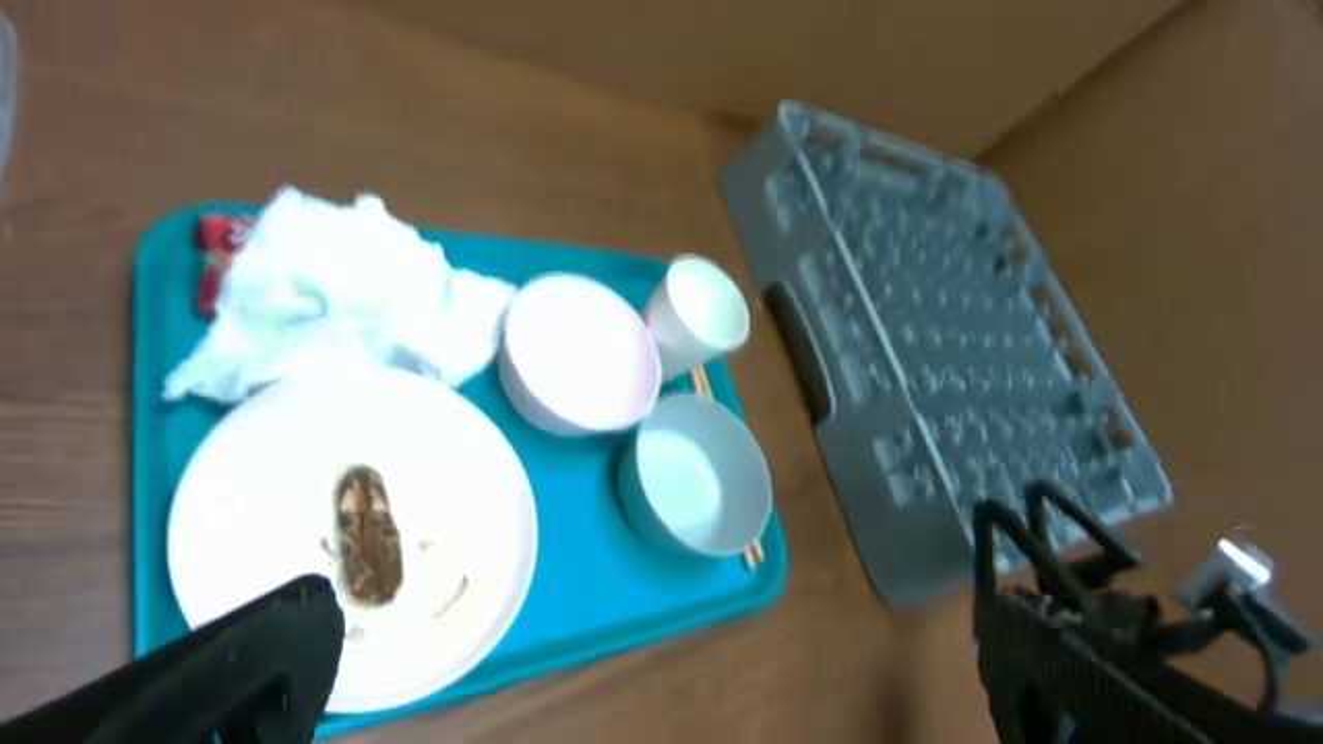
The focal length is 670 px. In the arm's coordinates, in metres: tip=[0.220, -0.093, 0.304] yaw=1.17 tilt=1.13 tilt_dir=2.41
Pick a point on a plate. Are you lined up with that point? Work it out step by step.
Plate: pixel (383, 420)
Spot straight below the gripper: (286, 738)
Offset right in the picture ≈ 0.003 m
Offset up in the picture ≈ 0.164 m
Picture right, in the arm's axes = (cos(yaw), sin(yaw)) = (cos(1.17), sin(1.17)) = (0.390, 0.921)
Picture up, in the arm's axes = (-sin(yaw), cos(yaw)) = (-0.921, 0.390)
Move = offset right × picture right + offset up × picture up = 0.003 × (0.390, 0.921) + 0.164 × (-0.921, 0.390) = (-0.150, 0.067) m
Goal = tip + move = (0.220, -0.093) + (-0.150, 0.067) = (0.070, -0.026) m
Length of the move = √((-0.150)² + 0.067²) = 0.164 m
Lined up (within 0.02 m)? 0.164 ≥ 0.02, so no
